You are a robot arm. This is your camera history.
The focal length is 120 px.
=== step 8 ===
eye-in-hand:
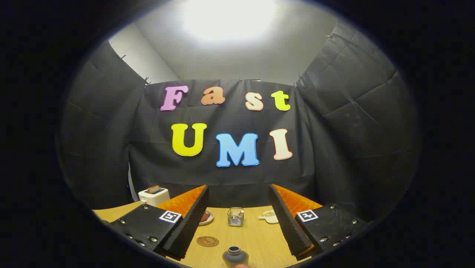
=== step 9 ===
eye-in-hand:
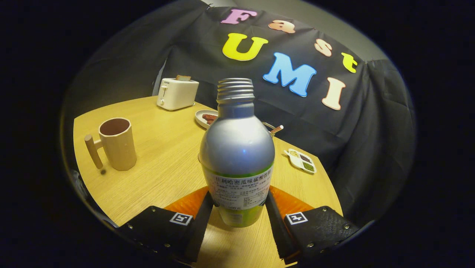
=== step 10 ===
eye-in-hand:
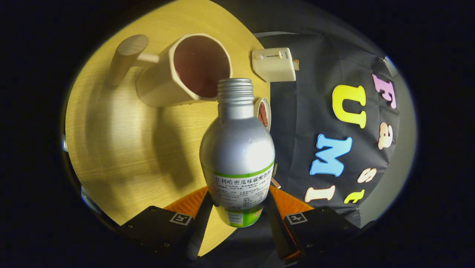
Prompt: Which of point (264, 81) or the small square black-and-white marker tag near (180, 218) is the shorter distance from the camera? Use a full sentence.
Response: Out of point (264, 81) and the small square black-and-white marker tag near (180, 218), closest to the camera is the small square black-and-white marker tag near (180, 218).

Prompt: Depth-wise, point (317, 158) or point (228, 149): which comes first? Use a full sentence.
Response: Comparing how far point (317, 158) and point (228, 149) are from the camera, the nearer is point (228, 149).

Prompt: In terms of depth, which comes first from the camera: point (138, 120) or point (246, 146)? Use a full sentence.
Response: When point (138, 120) and point (246, 146) are compared by distance to the camera, the closer is point (246, 146).

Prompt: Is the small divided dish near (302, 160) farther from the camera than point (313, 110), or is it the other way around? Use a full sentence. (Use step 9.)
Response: From the camera's viewpoint, the farther of the small divided dish near (302, 160) and point (313, 110) is point (313, 110).

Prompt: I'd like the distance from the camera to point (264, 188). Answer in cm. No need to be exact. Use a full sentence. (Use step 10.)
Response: The camera is separated from point (264, 188) by 10 cm.

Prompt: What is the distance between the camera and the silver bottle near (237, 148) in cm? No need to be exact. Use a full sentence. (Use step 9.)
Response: From where the picture was taken, the silver bottle near (237, 148) is about 8 cm away.

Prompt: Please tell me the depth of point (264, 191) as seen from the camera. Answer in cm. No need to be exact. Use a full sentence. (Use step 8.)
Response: Point (264, 191) sits 82 cm from the camera.

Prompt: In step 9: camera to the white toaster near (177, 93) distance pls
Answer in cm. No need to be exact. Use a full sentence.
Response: The distance from the camera to the white toaster near (177, 93) comes out to 50 cm.

